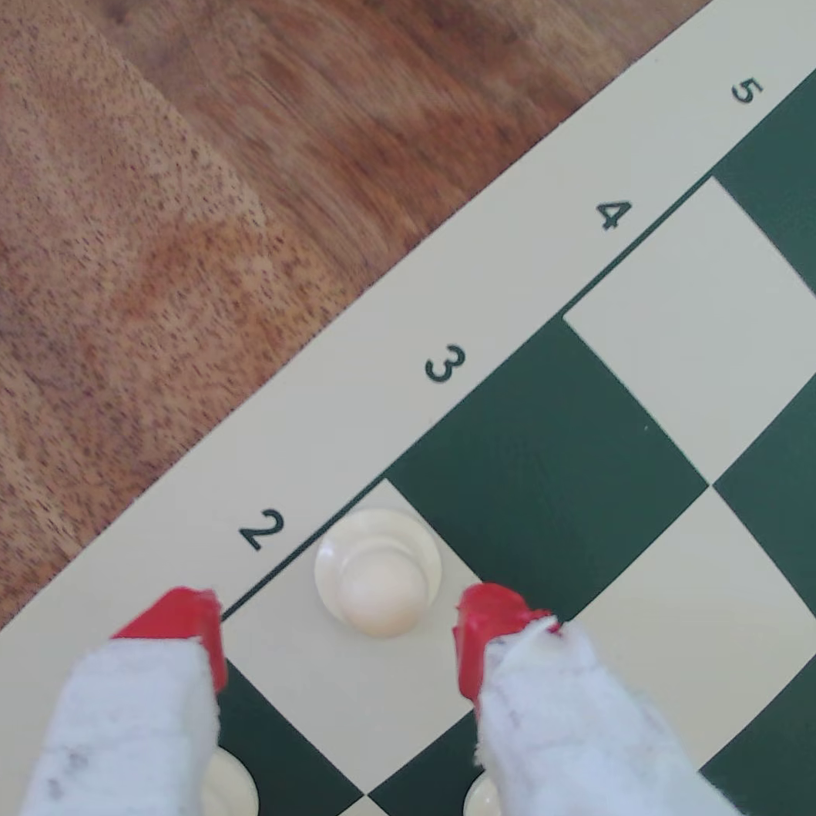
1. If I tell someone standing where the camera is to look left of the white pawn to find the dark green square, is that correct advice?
no
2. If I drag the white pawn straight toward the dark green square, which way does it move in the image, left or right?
right
